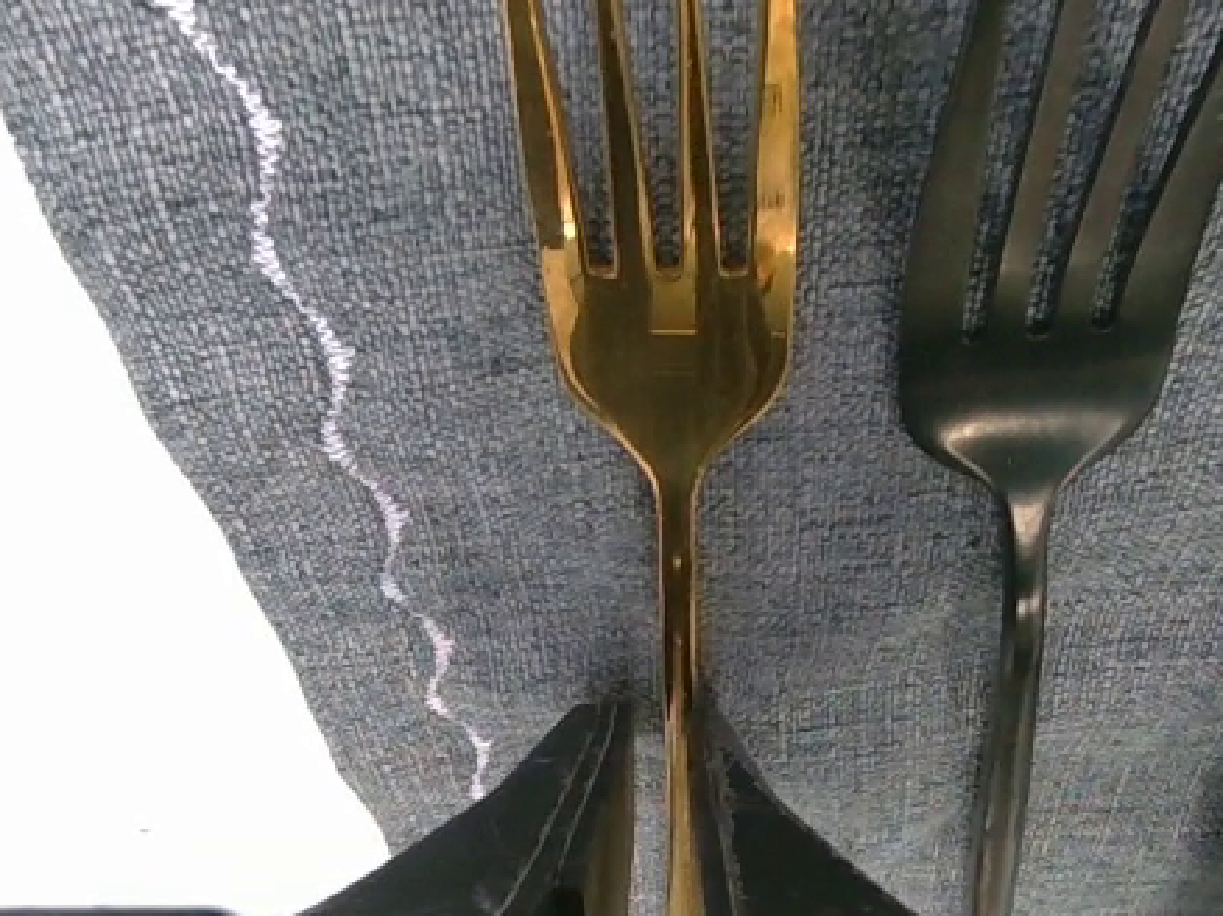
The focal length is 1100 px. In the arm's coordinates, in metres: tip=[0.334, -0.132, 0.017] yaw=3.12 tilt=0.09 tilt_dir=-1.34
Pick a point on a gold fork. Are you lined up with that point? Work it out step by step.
Gold fork: pixel (674, 342)
Spot straight below the gripper: (657, 713)
Offset right in the picture: about 0.003 m
Offset up in the picture: about 0.059 m
Picture right, in the arm's axes = (cos(yaw), sin(yaw)) = (cos(3.12), sin(3.12)) = (-1.000, 0.022)
Picture up, in the arm's axes = (-sin(yaw), cos(yaw)) = (-0.022, -1.000)
Move = offset right * picture right + offset up * picture up = 0.003 * (-1.000, 0.022) + 0.059 * (-0.022, -1.000) = (-0.004, -0.059) m
New position = tip + move = (0.334, -0.132) + (-0.004, -0.059) = (0.330, -0.191) m
Distance to move = sqrt((-0.004)^2 + (-0.059)^2) = 0.059 m
Lined up (within 0.02 m)? 0.059 >= 0.02, so no
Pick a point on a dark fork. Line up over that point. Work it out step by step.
Dark fork: pixel (1042, 397)
Spot straight below the gripper: (657, 713)
Offset right in the picture: about 0.040 m
Offset up in the picture: about 0.053 m
Picture right, in the arm's axes = (cos(yaw), sin(yaw)) = (cos(3.12), sin(3.12)) = (-1.000, 0.022)
Picture up, in the arm's axes = (-sin(yaw), cos(yaw)) = (-0.022, -1.000)
Move = offset right * picture right + offset up * picture up = 0.040 * (-1.000, 0.022) + 0.053 * (-0.022, -1.000) = (-0.041, -0.052) m
New position = tip + move = (0.334, -0.132) + (-0.041, -0.052) = (0.293, -0.184) m
Distance to move = sqrt((-0.041)^2 + (-0.052)^2) = 0.066 m
Lined up before moving (within 0.02 m)? 0.066 >= 0.02, so no
